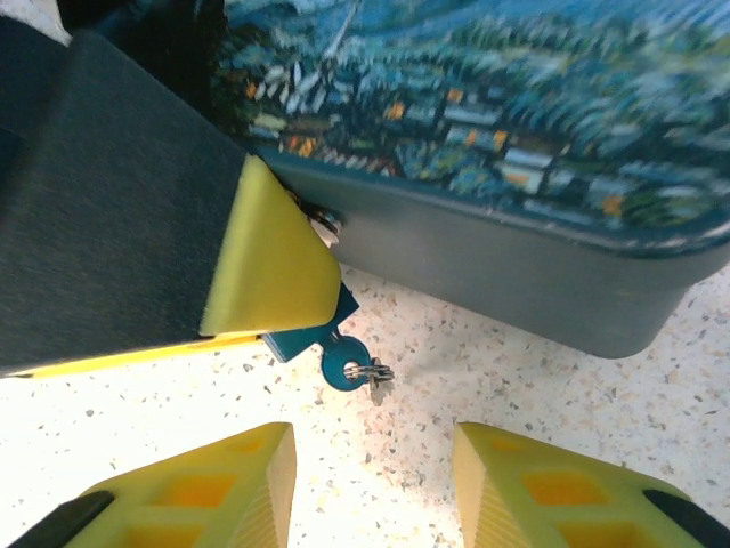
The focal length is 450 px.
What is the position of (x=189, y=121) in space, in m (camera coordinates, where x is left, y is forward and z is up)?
(0.029, 0.073, 0.026)

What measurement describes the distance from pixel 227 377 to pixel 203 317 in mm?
106

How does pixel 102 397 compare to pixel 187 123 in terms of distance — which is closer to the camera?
pixel 187 123

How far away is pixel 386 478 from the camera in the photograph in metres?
0.152

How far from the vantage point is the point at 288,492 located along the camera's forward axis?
89 millimetres

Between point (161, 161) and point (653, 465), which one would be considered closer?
point (161, 161)

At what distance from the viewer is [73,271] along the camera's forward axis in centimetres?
6.0

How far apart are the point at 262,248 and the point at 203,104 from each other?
4.2cm

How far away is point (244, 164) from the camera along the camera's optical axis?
84mm

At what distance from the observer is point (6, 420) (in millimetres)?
187

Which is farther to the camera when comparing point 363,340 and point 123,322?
point 363,340

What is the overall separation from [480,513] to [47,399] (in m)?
0.191

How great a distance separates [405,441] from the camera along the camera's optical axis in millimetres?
154

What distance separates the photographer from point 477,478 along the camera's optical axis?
7.5 cm

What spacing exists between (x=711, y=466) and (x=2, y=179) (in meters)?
0.183

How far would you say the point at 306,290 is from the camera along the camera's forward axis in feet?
0.327

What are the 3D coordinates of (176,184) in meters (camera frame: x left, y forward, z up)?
(0.031, 0.071, 0.015)

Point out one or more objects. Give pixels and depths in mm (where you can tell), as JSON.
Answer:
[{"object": "key", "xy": [343, 363]}, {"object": "speckled tabletop", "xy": [479, 378], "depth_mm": 155}, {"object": "blue padlock", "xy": [299, 338], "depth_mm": 115}, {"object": "bench", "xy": [513, 389], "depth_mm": 151}, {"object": "night-sky box", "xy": [513, 263]}]
